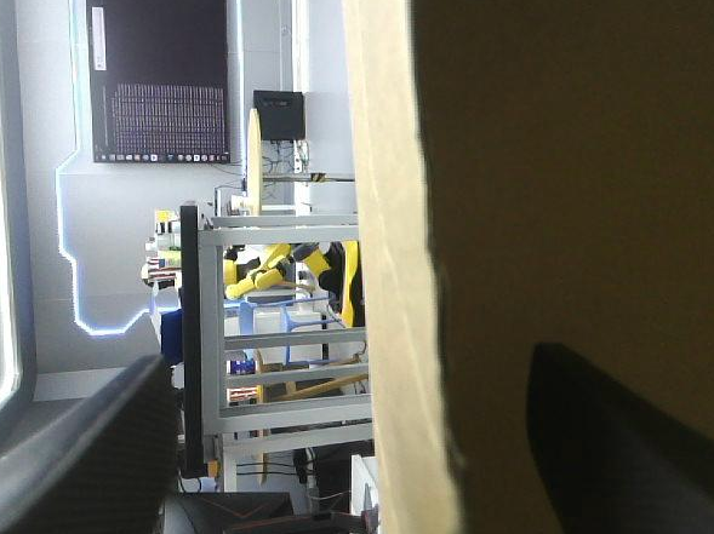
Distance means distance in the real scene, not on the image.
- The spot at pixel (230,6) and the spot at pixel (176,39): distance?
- approx 0.47 m
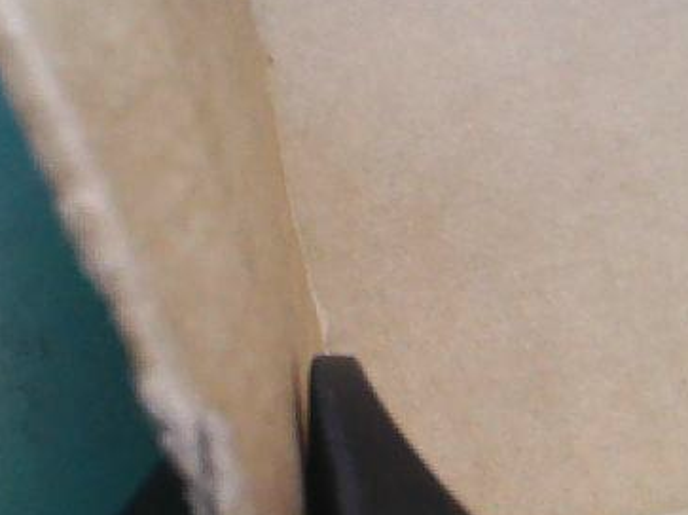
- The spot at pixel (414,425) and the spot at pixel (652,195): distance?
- approx 0.07 m
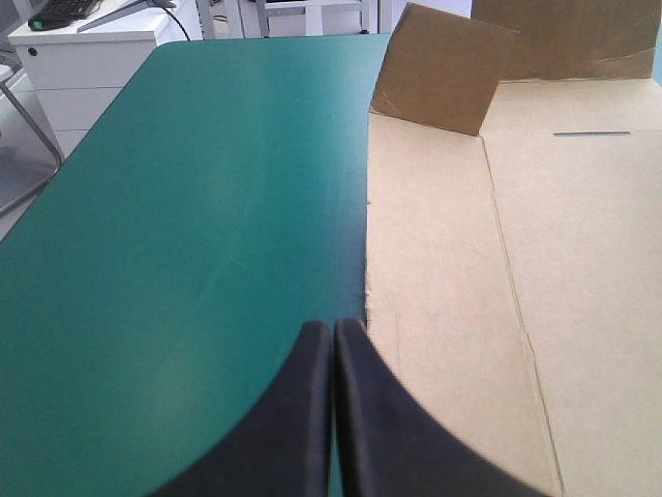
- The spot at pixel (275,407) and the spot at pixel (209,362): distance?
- approx 0.26 m
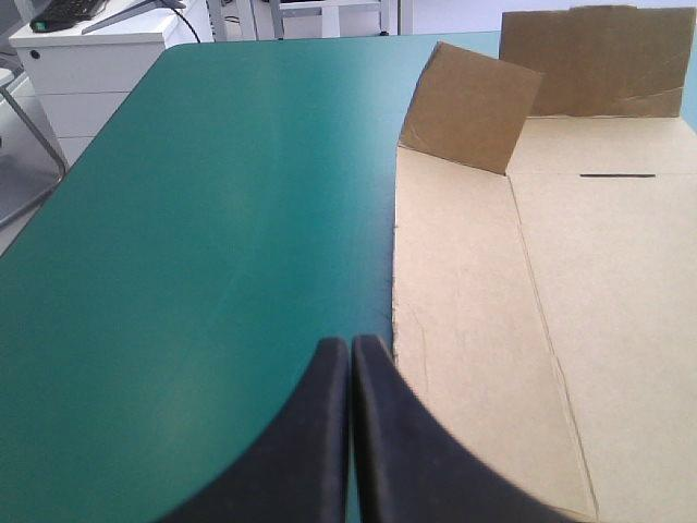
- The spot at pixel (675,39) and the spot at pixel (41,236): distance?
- approx 0.56 m
